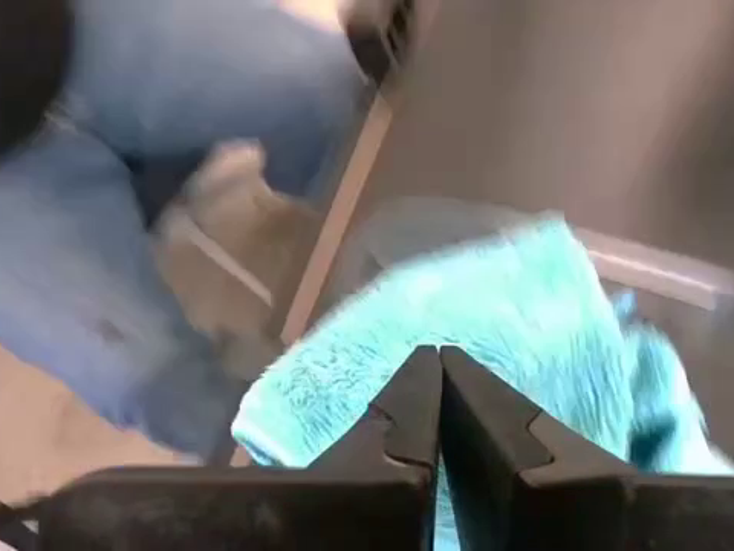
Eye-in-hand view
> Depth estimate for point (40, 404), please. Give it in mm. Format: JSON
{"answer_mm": 1204}
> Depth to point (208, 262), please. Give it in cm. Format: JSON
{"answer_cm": 116.5}
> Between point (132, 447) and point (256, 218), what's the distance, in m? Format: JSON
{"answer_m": 0.576}
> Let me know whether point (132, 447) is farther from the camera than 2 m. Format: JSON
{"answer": false}
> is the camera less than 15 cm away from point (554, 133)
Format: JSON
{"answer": false}
